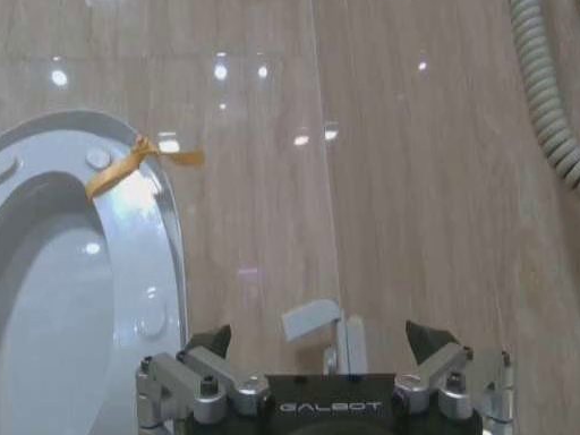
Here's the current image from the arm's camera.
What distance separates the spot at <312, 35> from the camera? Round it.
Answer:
approximately 95 centimeters
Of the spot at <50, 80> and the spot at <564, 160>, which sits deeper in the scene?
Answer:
the spot at <50, 80>
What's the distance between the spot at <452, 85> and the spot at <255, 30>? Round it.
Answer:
approximately 67 centimeters
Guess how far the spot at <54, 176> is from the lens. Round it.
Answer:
approximately 52 centimeters
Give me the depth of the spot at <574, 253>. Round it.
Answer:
approximately 23 centimeters
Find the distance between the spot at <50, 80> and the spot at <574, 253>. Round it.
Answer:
approximately 99 centimeters
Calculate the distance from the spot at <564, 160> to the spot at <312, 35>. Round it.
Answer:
approximately 82 centimeters
